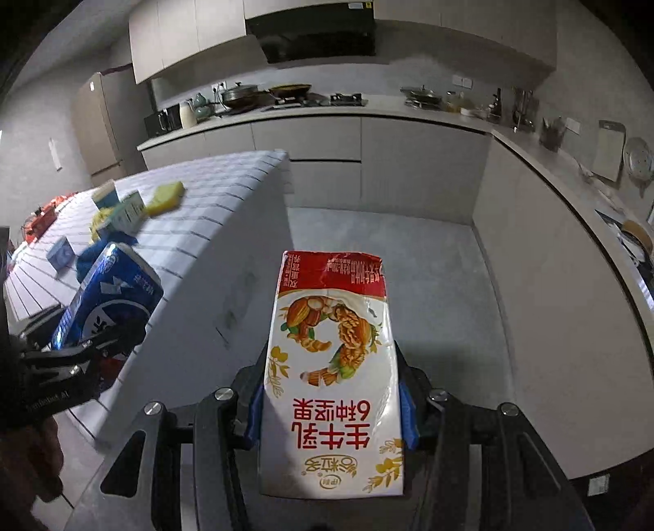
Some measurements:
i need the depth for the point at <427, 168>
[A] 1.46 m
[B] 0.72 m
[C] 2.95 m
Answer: A
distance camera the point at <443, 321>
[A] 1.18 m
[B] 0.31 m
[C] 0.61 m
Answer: A
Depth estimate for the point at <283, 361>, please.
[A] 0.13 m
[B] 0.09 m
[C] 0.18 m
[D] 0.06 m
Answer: B
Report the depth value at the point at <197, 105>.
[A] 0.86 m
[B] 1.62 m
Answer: B
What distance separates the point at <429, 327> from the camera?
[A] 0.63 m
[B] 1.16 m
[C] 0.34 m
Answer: B
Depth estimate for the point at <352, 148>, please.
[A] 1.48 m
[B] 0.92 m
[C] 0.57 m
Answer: A
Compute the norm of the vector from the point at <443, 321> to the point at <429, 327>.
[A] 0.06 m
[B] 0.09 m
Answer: B
